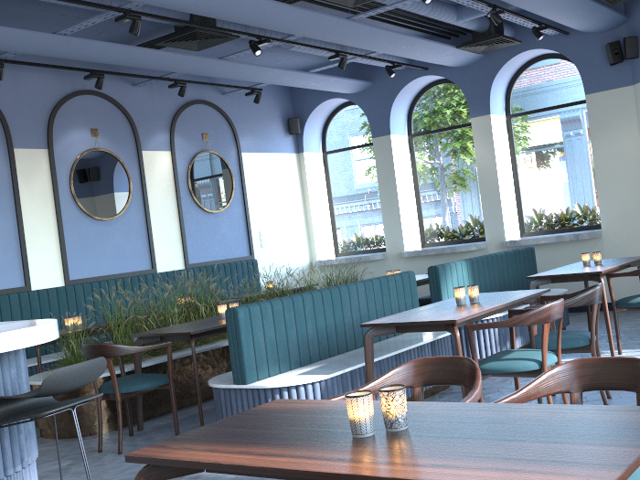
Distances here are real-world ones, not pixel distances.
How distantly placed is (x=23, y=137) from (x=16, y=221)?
928 millimetres

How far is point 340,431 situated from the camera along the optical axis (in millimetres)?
2367

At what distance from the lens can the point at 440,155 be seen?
38.3 ft

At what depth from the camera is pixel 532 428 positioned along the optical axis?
210cm

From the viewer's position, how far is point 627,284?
31.7 ft

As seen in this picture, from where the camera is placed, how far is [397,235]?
1164cm

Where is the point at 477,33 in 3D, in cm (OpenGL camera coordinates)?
(193, 253, -982)

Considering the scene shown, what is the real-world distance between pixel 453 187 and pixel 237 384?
696cm

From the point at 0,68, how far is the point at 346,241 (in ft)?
20.0

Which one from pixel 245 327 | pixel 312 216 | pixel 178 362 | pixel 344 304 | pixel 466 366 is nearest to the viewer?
pixel 466 366

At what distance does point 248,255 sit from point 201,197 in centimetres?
114

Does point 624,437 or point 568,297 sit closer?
point 624,437

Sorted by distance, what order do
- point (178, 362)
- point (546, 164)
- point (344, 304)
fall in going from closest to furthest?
point (344, 304) < point (178, 362) < point (546, 164)

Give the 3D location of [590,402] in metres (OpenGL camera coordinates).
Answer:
(1.82, -1.10, -5.36)

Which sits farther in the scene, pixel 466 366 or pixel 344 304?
pixel 344 304

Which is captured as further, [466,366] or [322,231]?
[322,231]

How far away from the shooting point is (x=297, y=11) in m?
7.54

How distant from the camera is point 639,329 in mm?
8094

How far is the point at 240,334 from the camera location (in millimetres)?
5223

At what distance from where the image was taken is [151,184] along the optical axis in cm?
1030

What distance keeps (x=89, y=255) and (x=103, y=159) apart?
117 cm

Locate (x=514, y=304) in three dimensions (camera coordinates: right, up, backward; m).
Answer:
(1.37, -0.46, -5.65)

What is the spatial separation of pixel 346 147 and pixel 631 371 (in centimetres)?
1017
